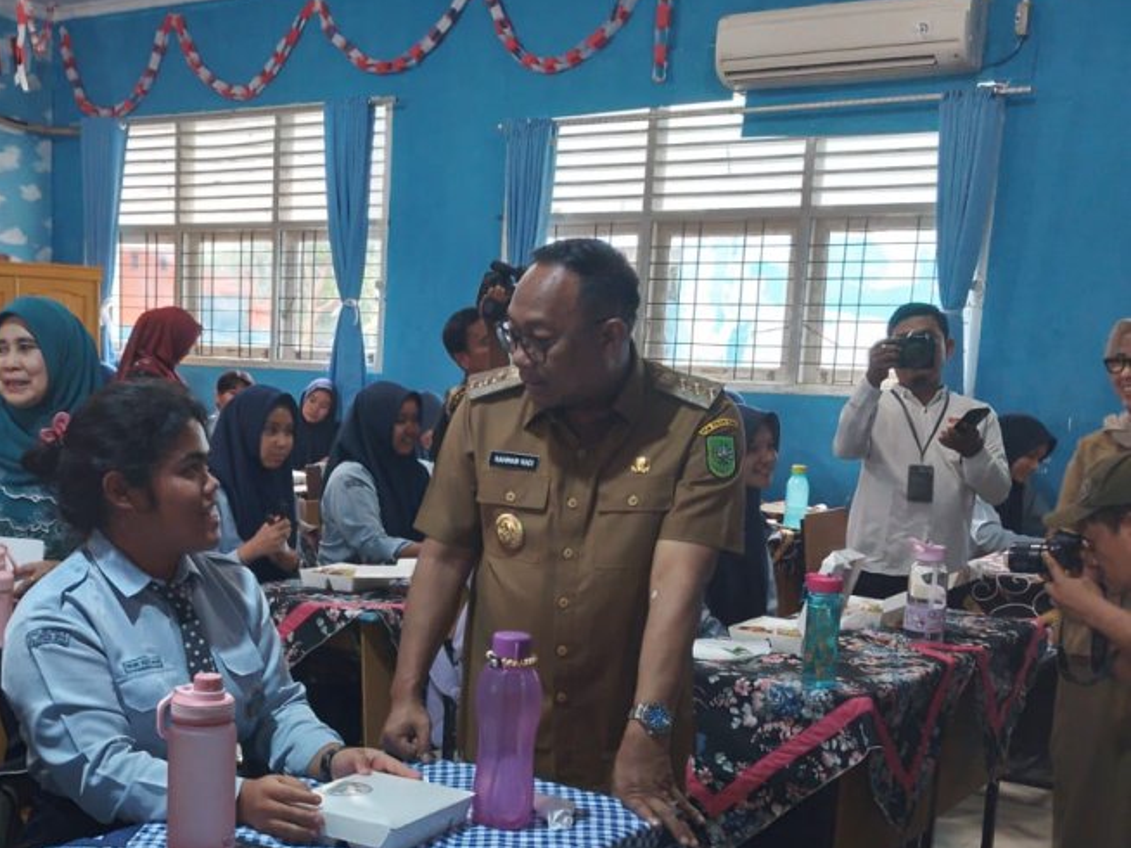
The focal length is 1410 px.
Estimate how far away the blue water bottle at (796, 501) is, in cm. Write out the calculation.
Endpoints: (801, 464), (793, 531)
Physical span ≈ 31.5 cm
Span in pixels = √((801 - 793)² + (531 - 464)²) = 67 px
Distance from the camera = focal length · physical span / span in pixels = 1410 · 31.5 / 67 = 662.9 cm
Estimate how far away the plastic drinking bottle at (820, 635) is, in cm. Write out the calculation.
Endpoints: (824, 572), (816, 687)
Physical span ≈ 23.6 cm
Span in pixels = √((824 - 816)² + (687 - 572)²) = 115 px
Distance from the camera = focal length · physical span / span in pixels = 1410 · 23.6 / 115 = 289.4 cm
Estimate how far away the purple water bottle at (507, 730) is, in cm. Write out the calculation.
Endpoints: (509, 630), (505, 830)
Physical span ≈ 24.1 cm
Span in pixels = √((509 - 505)² + (830 - 630)²) = 200 px
Distance from the camera = focal length · physical span / span in pixels = 1410 · 24.1 / 200 = 169.9 cm
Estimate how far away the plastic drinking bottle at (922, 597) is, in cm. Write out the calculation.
Endpoints: (928, 541), (924, 640)
Physical span ≈ 23.9 cm
Span in pixels = √((928 - 924)² + (640 - 541)²) = 99 px
Distance from the camera = focal length · physical span / span in pixels = 1410 · 23.9 / 99 = 340.4 cm
